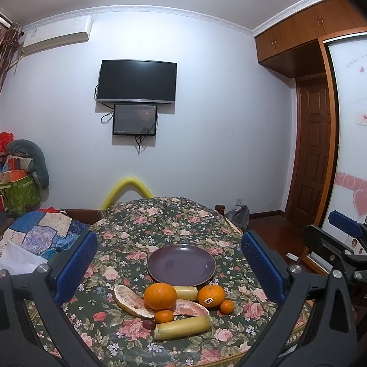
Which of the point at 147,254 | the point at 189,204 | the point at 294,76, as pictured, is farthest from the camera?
the point at 294,76

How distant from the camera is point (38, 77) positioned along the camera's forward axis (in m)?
1.068

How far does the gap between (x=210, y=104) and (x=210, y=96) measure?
0.092m

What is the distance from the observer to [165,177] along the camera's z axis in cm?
172.6

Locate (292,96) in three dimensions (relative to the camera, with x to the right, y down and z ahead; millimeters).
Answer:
(1596, -1231, 1912)

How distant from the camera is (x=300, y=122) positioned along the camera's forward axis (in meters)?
1.867

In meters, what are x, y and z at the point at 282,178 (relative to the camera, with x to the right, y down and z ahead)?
(1.420, -0.064, 2.192)

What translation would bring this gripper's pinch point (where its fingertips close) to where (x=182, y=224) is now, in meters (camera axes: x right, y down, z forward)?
(0.007, 0.153, 0.642)

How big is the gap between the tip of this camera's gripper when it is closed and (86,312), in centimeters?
32.1

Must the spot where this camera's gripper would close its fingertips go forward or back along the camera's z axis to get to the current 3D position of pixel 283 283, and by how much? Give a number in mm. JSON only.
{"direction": "back", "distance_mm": 65}

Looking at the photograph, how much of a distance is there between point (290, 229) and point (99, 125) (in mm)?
2539

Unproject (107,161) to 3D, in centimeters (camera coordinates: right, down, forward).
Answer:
(-71.2, -21.1, 152.8)

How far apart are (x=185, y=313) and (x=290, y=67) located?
2.499 meters

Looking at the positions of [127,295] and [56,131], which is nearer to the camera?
[127,295]

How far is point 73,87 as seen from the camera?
1.244 metres

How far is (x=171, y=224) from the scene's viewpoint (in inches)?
29.80

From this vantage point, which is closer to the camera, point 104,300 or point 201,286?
point 104,300

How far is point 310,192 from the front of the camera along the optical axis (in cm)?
176.1

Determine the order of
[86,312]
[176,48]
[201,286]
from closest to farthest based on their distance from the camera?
[86,312], [201,286], [176,48]

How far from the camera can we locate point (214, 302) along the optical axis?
0.304m

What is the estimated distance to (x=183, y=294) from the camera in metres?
0.336

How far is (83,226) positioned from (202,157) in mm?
1295

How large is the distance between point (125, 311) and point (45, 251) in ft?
2.071

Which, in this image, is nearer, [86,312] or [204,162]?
[86,312]

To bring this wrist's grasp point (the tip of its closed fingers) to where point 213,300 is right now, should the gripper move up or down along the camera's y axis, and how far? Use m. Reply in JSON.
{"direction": "down", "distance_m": 0.213}

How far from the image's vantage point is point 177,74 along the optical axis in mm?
1493

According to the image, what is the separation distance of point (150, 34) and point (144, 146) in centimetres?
124.5
